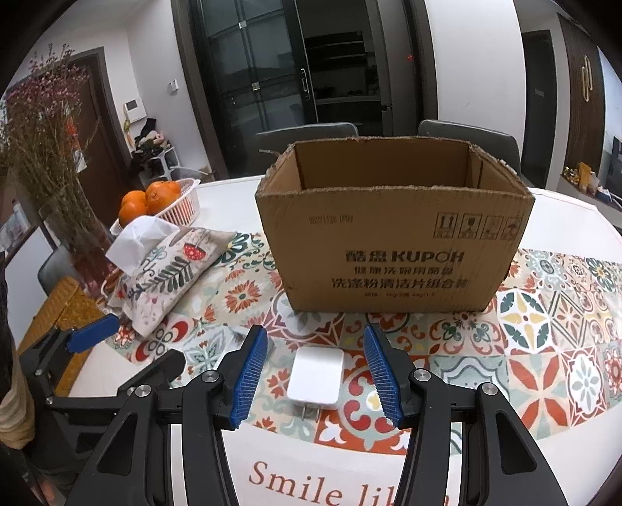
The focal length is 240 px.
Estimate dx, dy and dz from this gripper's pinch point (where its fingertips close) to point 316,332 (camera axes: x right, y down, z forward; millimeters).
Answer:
(1, 32, 120)

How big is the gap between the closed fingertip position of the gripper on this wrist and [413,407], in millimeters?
75

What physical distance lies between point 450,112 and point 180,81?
1.759 metres

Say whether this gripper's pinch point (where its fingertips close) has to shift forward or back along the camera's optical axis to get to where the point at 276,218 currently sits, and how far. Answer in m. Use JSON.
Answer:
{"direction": "forward", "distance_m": 0.052}

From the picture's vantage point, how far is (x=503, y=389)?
15.5 centimetres

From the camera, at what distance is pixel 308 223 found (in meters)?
0.180

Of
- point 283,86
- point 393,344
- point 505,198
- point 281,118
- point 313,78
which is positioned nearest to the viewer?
point 505,198

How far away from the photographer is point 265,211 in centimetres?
17.9

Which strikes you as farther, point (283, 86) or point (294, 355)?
point (283, 86)

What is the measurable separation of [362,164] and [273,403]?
0.282m

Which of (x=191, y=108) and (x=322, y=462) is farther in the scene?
(x=191, y=108)

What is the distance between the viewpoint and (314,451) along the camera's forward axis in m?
0.157

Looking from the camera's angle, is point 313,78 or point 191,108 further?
point 313,78

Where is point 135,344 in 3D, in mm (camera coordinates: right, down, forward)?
(-261, 111, 264)

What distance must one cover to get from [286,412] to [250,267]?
0.715 feet

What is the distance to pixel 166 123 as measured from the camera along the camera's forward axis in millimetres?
1359

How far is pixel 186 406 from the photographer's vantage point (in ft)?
0.187

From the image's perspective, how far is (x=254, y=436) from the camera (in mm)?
172

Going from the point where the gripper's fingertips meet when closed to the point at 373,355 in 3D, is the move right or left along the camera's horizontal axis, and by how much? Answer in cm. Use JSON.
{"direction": "right", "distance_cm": 2.4}

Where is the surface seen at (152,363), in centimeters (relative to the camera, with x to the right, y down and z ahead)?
(-9.5, 5.6, 11.0)

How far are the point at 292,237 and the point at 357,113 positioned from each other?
10.616ft

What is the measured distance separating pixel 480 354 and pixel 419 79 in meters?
1.448

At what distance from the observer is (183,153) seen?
5.025 ft

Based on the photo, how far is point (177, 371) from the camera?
0.400ft

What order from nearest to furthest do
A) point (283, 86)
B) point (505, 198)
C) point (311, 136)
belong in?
point (505, 198), point (311, 136), point (283, 86)

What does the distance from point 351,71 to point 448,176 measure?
3.302 metres

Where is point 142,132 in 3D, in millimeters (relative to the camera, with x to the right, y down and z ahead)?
(-1386, -1093, 1327)
